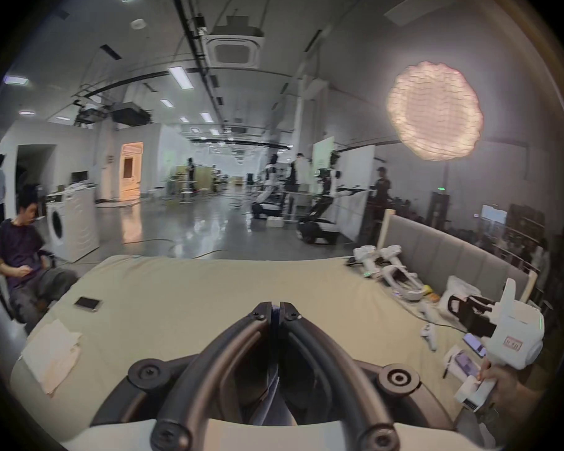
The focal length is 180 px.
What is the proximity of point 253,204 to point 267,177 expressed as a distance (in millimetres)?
709

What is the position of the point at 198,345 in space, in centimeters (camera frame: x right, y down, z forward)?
(-25.1, 36.3, 40.7)

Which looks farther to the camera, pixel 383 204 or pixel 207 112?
pixel 207 112

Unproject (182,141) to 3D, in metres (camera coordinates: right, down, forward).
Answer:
(-3.914, -3.369, 5.714)

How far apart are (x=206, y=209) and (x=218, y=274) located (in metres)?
4.160

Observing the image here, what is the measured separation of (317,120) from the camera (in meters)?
5.522

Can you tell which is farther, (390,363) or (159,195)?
(159,195)

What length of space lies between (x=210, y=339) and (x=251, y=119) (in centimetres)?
806.1

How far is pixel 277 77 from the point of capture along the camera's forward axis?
4714 millimetres

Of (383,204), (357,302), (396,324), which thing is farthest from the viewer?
(383,204)

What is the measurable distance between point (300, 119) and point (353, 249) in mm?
4890

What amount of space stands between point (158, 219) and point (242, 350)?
4.183 meters

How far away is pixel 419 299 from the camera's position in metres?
0.707

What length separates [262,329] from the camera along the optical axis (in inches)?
3.13

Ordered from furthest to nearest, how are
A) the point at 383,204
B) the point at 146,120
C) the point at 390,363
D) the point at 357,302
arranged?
1. the point at 146,120
2. the point at 383,204
3. the point at 357,302
4. the point at 390,363

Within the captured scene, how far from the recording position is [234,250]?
7.493ft

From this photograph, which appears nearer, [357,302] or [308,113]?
[357,302]

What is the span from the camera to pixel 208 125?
239.27 inches

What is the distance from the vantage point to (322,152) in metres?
3.913

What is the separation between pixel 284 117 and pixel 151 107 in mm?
5269

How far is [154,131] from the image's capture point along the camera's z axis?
4721 mm

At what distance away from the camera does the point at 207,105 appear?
16.961ft

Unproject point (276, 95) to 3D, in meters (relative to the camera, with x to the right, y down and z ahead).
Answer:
(-0.201, -5.052, 5.635)
